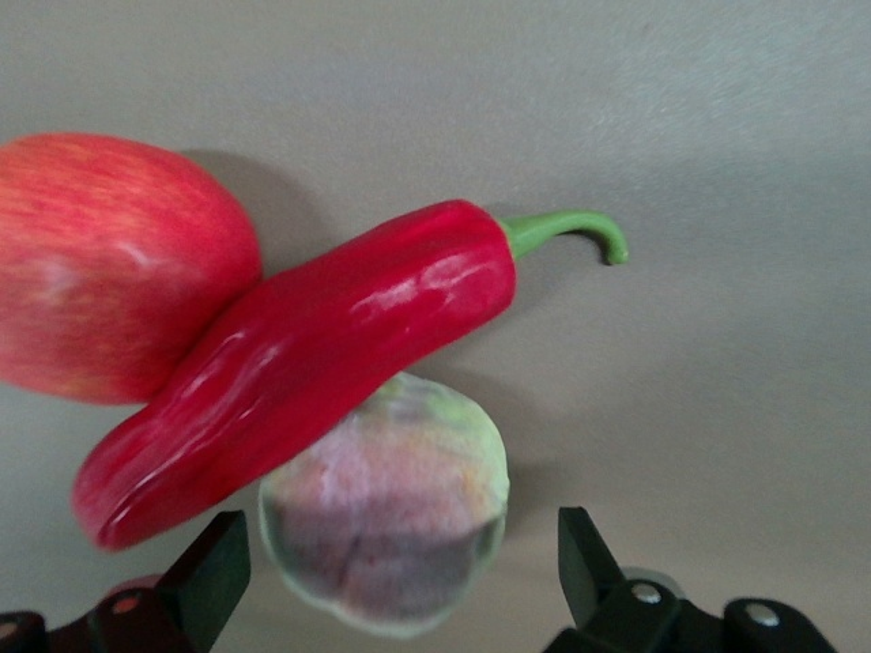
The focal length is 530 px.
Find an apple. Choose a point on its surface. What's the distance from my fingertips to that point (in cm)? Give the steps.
Where the fingertips would meet: pixel (404, 520), depth ≈ 16.4 cm
Apple: pixel (128, 248), depth ≈ 11.9 cm
Forward = object depth - fingertip depth = 11.9 - 16.4 = -4.5 cm
Right of the fingertips ≈ -6.0 cm
Down from the fingertips ≈ -7.8 cm
Total distance = √(forward² + right² + down²) = √((-4.5)² + (-6.0)² + (-7.8)²) = 10.8 cm
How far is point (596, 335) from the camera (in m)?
0.182
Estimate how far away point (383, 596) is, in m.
0.154
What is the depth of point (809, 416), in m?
0.183
